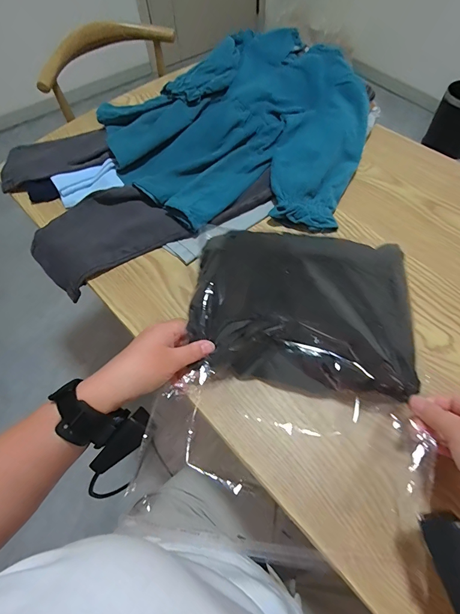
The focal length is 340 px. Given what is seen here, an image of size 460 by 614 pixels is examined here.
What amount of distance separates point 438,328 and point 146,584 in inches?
15.79

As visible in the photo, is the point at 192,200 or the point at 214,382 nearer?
the point at 214,382

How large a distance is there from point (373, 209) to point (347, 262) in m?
0.184

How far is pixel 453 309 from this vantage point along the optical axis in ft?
1.411

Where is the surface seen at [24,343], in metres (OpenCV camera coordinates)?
(-0.782, 0.140, 1.275)

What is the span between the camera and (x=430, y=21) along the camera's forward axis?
6.108 ft

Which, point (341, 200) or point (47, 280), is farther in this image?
point (47, 280)

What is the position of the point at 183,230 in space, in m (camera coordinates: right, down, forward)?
(-0.070, -0.115, 0.505)

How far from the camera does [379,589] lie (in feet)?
0.981

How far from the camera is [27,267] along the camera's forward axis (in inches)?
55.38

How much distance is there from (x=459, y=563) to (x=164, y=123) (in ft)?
2.220

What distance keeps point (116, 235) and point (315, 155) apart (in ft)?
1.117

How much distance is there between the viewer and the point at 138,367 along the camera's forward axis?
0.335 meters

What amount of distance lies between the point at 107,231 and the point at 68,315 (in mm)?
929

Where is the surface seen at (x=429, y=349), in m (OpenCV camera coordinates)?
(0.240, 0.052, 0.404)

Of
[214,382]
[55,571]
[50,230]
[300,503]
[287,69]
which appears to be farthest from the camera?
[287,69]

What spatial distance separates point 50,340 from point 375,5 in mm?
2462

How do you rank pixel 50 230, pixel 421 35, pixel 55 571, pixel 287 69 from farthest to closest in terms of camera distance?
pixel 421 35, pixel 287 69, pixel 50 230, pixel 55 571

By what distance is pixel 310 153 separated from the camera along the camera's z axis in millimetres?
545

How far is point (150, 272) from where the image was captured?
487 mm

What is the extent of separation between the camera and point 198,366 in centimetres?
38.2

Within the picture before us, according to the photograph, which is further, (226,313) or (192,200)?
(192,200)

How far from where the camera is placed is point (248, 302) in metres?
0.384
